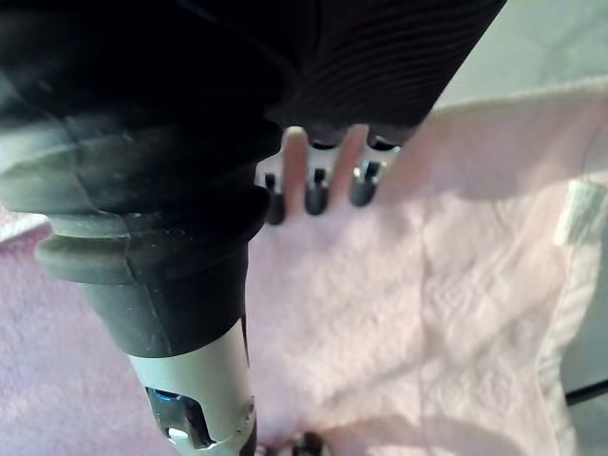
Looking at this photo, would you say the point at [364, 186] is nearer to the camera than the small white label located at [581, 211]? Write 1 for yes and 0 for no.
Answer: 1
How far apart, point to point, are the point at [598, 319] and the small white label located at [581, 211], in metres? Leave out the unit.
Answer: 0.092
Tell me: the point at [247, 437] or the point at [598, 319], which is nearer the camera?
Answer: point at [247, 437]
Could you estimate how far the point at [547, 269] is from the camera, in metres? Leave out the unit.
Answer: 0.216
